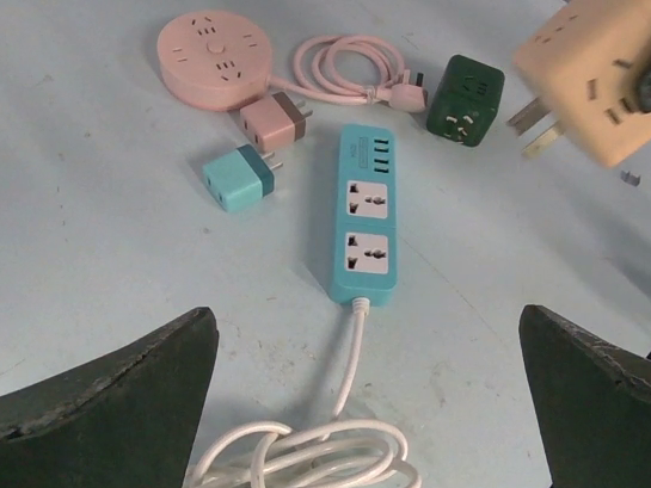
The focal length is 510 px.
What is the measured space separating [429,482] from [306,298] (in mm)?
162

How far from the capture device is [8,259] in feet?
1.287

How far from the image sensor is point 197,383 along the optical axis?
5.34 inches

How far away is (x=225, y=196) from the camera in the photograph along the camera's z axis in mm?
414

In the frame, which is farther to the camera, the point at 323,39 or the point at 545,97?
the point at 323,39

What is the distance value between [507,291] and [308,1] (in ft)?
1.245

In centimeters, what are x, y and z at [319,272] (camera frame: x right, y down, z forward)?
(-0.4, 2.3, 41.7)

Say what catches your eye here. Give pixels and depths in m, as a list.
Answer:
- teal adapter (239, 175): 0.419 m
- dark green cube (466, 100): 0.460 m
- pink-brown adapter (272, 121): 0.452 m
- round pink socket (213, 55): 0.475 m
- strip (366, 214): 0.413 m
- loose coil (308, 476): 0.325 m

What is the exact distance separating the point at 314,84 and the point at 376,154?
4.67 inches

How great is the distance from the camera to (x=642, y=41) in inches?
7.03

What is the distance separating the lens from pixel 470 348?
401 millimetres

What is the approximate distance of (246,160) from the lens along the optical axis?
16.81 inches

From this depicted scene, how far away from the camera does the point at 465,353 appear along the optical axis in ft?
1.306

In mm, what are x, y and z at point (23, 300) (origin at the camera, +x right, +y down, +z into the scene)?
(-211, 40, 380)

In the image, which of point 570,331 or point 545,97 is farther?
point 545,97

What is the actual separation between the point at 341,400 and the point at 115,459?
0.894ft

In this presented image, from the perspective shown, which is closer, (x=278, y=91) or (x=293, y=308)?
(x=293, y=308)

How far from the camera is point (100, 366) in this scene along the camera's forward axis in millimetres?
102
